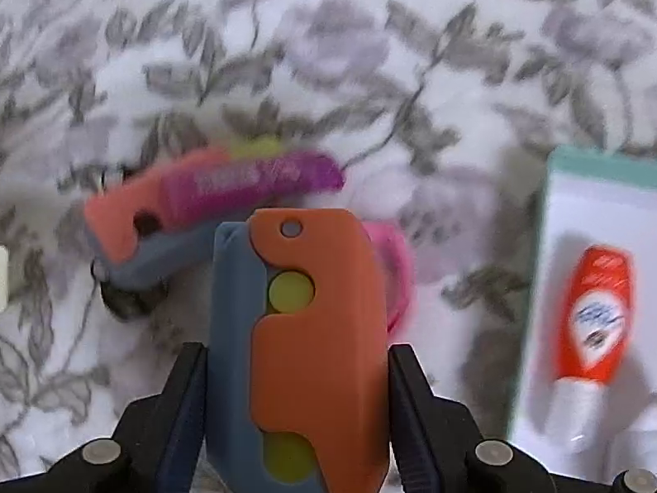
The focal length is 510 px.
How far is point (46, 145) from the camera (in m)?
0.298
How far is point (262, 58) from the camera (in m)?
0.283
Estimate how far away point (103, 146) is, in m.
0.275
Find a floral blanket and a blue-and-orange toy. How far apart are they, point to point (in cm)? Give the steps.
Floral blanket: at (430, 40), depth ≈ 26.2 cm
Blue-and-orange toy: at (297, 332), depth ≈ 11.0 cm
Offset in the image plane ≈ 14.5 cm
Depth offset = 26.2 - 11.0 = 15.2 cm
Total distance = √(offset in the image plane² + depth offset²) = √(14.5² + 15.2²) = 21.0 cm
